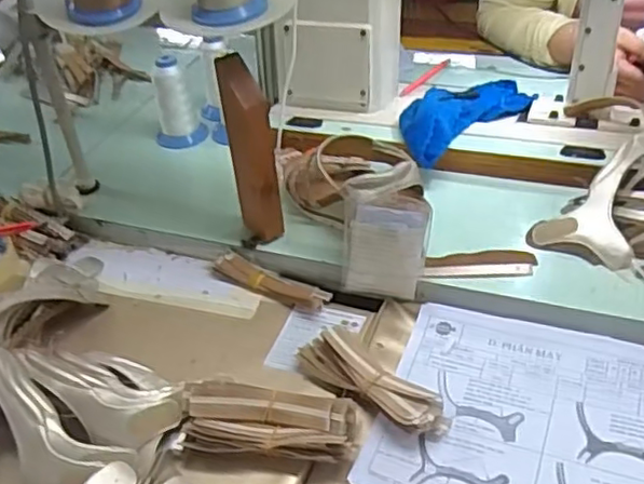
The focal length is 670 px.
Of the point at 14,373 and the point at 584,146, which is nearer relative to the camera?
the point at 14,373

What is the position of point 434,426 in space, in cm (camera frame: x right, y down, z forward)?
(9.0, 14.9, 53.5)

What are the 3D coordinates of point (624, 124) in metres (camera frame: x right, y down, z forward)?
(0.354, -0.136, 0.801)

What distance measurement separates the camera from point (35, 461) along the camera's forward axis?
0.515 meters

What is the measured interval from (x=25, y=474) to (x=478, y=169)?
56.5cm

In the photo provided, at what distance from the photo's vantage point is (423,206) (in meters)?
0.617

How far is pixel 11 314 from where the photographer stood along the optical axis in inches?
25.43

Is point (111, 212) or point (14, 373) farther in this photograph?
point (111, 212)

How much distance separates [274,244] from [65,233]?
0.817ft

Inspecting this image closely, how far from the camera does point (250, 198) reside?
69.7 cm

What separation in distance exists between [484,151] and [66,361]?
19.80 inches

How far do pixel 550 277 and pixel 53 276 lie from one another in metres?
0.518

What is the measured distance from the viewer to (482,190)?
774mm

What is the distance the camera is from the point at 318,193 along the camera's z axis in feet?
2.359

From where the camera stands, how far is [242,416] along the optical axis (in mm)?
552

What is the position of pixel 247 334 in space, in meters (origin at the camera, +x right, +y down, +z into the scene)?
(-0.074, 0.092, 0.665)

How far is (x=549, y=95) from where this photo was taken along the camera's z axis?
34.73 inches

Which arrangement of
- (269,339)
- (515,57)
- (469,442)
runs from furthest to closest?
1. (515,57)
2. (269,339)
3. (469,442)

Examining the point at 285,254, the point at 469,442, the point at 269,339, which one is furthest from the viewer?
the point at 285,254

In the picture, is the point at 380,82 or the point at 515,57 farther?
the point at 515,57

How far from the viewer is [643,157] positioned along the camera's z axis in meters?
0.712

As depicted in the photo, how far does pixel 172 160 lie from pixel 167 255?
0.851ft

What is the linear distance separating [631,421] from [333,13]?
569 millimetres
